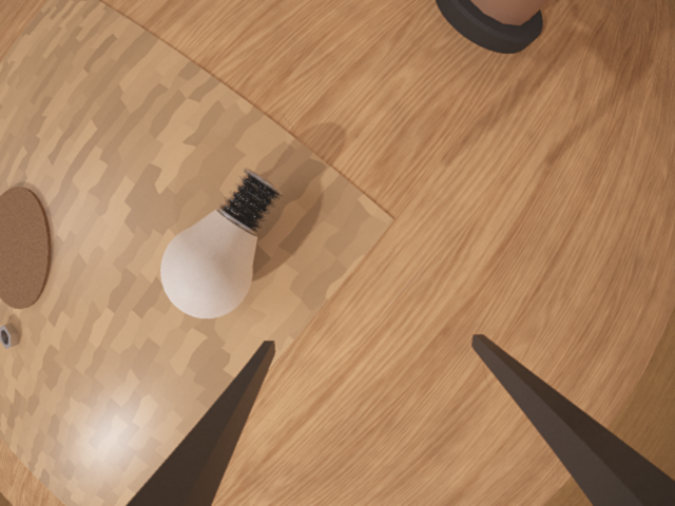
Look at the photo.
**Along the approach direction, how far must the gripper still advance to reach the bulb (millimeters)?**
39

**If we only count the gripper's forward direction, how far is the coaster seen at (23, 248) from the fingertips (millimeters)?**
62

**How would you describe where the nut is, relative to the fingers, on all three gripper axes (millimeters)?**
left: 282, down: 44 and forward: 49

